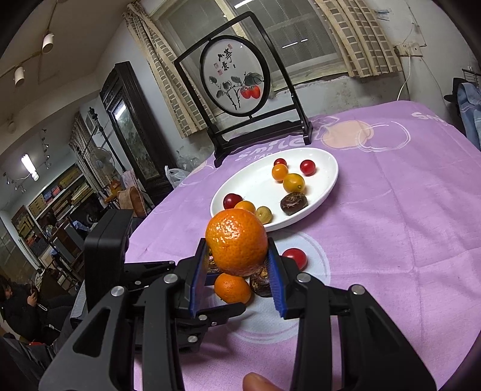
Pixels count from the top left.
Does reaching the dark brown fruit near (294, 201) with the camera take a longer move than reaching the orange fruit near (236, 236)?
yes
If they were exactly equal in size, which would fill more of the frame: the orange fruit near (236, 236) or the red tomato near (299, 255)?
the orange fruit
